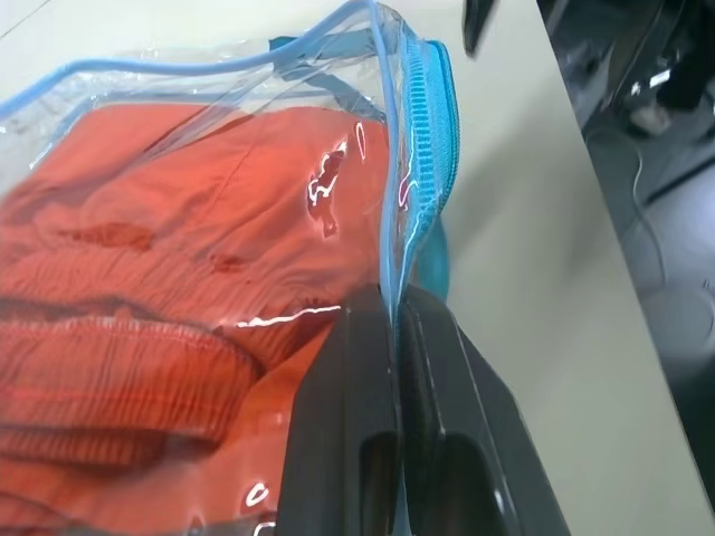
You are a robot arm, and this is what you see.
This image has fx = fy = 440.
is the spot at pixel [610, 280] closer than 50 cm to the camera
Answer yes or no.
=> yes
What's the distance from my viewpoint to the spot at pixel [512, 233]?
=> The camera is 20.2 cm from the spot at pixel [512, 233].
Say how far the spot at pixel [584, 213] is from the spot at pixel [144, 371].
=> Close to 20.1 cm.
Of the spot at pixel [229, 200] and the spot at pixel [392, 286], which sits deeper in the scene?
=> Probably the spot at pixel [229, 200].
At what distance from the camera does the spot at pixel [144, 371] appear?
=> Close to 10.7 cm.
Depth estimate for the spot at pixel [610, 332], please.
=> 17.2 cm, roughly.
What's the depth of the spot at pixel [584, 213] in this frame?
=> 21.3 cm or so.
